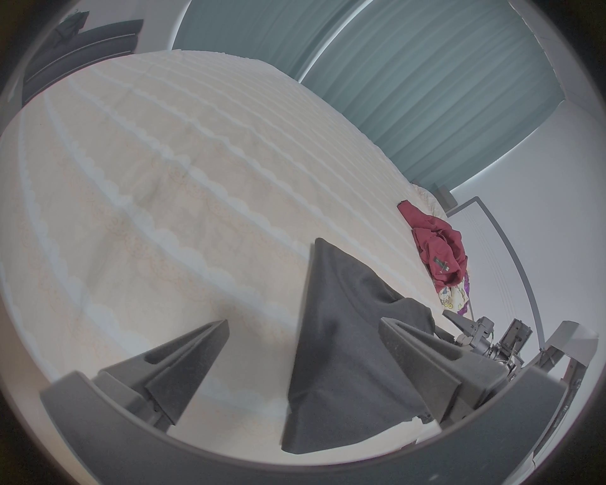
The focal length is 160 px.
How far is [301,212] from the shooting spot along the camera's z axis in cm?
21.4

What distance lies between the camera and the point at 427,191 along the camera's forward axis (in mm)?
1088

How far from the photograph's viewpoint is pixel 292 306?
0.146 m

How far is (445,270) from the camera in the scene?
37.6 centimetres

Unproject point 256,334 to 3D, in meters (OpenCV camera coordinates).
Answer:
(-0.036, 0.072, 0.116)

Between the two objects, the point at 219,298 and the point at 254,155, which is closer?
the point at 219,298

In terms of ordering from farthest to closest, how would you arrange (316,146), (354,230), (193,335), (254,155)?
(316,146), (354,230), (254,155), (193,335)

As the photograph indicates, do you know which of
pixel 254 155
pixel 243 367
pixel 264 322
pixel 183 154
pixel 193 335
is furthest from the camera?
pixel 254 155

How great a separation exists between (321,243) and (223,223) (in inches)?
4.05

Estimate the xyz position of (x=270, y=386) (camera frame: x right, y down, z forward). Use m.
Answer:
(-0.025, 0.111, 0.099)

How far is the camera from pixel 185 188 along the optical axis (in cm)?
13.5

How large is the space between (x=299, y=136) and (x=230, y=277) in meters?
0.339

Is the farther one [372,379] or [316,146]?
[316,146]

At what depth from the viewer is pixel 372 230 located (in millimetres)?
309

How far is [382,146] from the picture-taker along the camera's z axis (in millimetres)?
1255

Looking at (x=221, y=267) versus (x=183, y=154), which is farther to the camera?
(x=183, y=154)

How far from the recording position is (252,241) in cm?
15.4

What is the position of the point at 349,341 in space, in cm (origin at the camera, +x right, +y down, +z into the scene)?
(4.6, 9.5, 14.0)

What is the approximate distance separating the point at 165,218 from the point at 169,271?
0.047m

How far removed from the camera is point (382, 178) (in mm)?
572

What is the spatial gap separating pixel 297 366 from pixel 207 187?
7.29 inches

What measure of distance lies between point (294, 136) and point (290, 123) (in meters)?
0.071

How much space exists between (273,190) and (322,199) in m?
0.088
